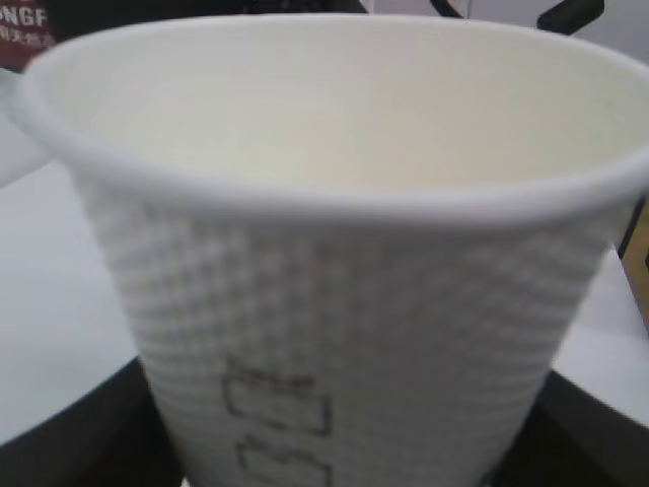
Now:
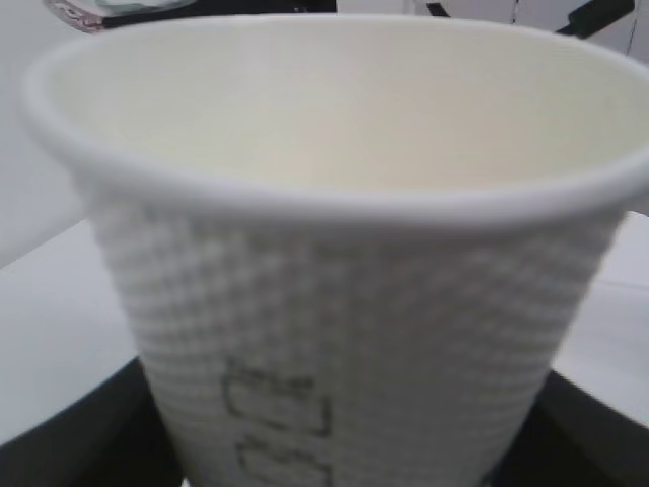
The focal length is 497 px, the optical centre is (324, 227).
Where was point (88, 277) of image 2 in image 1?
[20, 234]
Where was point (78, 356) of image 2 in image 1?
[6, 310]
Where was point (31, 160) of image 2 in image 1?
out of view
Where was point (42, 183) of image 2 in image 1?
out of view
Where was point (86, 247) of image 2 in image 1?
[20, 205]
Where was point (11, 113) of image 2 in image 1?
out of view
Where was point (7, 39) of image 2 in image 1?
out of view
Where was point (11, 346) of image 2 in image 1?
out of view
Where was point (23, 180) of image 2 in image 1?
out of view
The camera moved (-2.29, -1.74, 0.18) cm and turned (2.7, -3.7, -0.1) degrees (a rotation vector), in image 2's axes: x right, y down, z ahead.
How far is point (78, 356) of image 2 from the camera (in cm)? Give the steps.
Same point in image 1: (6, 310)
Lens distortion: small
With the camera's turn undone = (6, 310) rotated by (-2.7, 3.7, 0.1) degrees = (47, 330)
Disparity in x = 47 - 78 = -31 px
Pixels from centre = 47 - 324 = -277 px
Depth = (focal length * move right - pixels from centre * move ahead) / disparity = (497 * (-2.29) - (-277) * 0.18) / (-31) = (-1138.13 - (-49.86)) / (-31) = -1088.27 / (-31) = 35.1 cm
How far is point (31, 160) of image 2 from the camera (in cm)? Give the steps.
Same point in image 1: out of view, so can't triangulate
Depth by eye: about 49.5 cm
